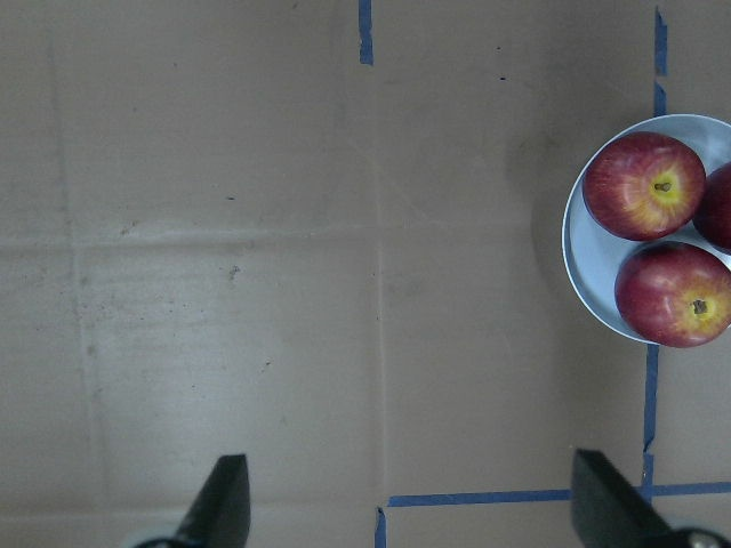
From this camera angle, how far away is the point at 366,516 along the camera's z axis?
47.0 cm

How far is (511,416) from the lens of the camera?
459mm

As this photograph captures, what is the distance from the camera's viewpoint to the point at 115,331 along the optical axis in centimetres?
44.4

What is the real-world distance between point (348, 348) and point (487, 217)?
6.26 inches

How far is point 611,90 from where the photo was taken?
42.4 cm

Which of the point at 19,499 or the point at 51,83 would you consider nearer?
the point at 51,83

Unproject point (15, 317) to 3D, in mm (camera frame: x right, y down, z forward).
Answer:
(-294, 35, 442)

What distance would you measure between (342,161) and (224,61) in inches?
4.74

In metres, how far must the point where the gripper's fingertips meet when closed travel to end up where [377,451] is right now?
0.316

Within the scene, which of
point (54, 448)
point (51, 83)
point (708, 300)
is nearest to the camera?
point (708, 300)

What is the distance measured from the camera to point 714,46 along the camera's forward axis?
1.379 ft

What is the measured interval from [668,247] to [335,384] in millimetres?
284

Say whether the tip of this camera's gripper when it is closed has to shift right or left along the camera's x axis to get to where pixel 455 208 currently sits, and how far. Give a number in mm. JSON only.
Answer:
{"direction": "right", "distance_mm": 60}

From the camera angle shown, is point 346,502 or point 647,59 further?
point 346,502

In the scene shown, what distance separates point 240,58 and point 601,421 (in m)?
0.428

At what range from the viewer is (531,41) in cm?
41.8

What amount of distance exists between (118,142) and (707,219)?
1.516 ft

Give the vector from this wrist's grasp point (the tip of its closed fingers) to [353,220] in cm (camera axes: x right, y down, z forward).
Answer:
(-2.3, -10.3, 27.5)

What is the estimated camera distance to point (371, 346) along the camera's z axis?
45.0cm

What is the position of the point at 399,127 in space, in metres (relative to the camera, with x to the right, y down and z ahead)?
(0.026, -0.119, 0.426)

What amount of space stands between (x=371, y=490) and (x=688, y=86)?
1.405 ft

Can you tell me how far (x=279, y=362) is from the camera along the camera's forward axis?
17.72 inches

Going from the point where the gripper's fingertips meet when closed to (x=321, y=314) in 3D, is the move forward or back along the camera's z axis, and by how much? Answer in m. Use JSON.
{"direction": "forward", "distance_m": 0.285}

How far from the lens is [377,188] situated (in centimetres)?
43.2

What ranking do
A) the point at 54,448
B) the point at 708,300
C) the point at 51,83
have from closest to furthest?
the point at 708,300 < the point at 51,83 < the point at 54,448

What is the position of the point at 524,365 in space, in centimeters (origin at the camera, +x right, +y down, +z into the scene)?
(13.5, 7.7, 45.4)
